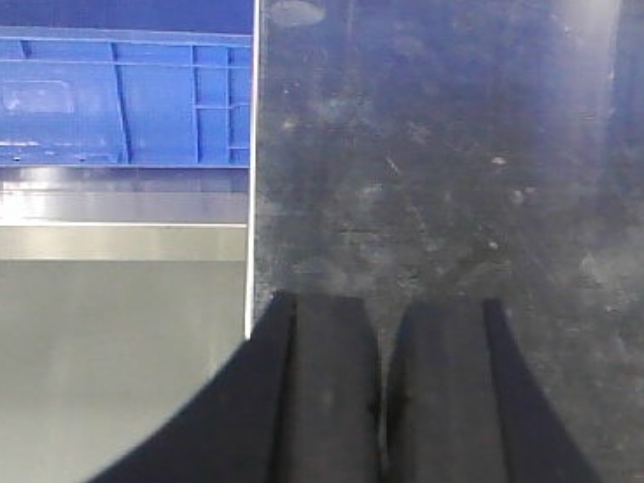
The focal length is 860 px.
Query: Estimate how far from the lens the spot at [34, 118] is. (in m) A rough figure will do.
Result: 0.73
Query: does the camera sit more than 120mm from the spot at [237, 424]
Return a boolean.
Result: False
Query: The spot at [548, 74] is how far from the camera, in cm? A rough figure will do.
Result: 34
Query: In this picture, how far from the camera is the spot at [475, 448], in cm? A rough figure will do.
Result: 9
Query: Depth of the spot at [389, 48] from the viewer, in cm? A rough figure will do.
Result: 34
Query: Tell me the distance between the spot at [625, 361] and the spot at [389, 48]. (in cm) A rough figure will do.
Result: 15
